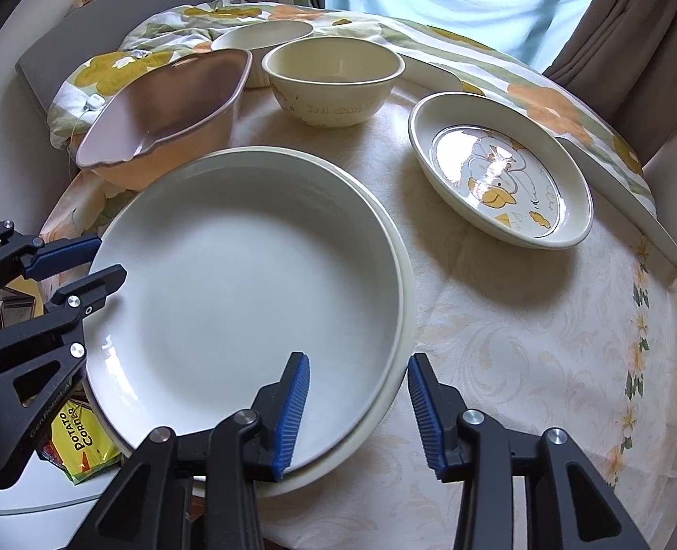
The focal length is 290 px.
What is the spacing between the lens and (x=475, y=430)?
64 millimetres

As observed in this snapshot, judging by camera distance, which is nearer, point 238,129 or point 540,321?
point 540,321

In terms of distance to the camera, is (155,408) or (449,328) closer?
(155,408)

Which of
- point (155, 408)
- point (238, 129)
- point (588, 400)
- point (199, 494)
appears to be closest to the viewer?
point (199, 494)

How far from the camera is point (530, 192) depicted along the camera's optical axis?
0.208m

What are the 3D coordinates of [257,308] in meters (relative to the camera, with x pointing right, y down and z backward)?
(-0.043, 0.017, -0.149)

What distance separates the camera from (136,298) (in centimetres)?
14.3

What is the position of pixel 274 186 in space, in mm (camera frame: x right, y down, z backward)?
(-38, -52, -164)

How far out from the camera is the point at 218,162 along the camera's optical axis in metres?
0.162

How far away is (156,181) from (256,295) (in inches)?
4.02

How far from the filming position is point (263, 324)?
0.146 m

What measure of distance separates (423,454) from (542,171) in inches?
10.39

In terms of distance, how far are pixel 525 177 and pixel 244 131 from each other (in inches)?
9.99

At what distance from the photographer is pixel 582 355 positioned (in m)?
0.153

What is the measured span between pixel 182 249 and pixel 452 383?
0.577ft

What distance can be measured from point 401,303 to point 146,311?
0.459 ft

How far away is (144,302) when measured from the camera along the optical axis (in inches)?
5.69

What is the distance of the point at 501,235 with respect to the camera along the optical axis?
168 mm

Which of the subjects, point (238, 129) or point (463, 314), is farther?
point (238, 129)

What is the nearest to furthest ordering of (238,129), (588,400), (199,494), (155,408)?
(199,494) < (155,408) < (588,400) < (238,129)

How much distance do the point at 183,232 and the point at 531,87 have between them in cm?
99.6

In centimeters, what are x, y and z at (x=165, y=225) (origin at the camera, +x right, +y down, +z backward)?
(-10.8, -3.2, -15.8)

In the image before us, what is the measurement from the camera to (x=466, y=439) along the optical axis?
66mm
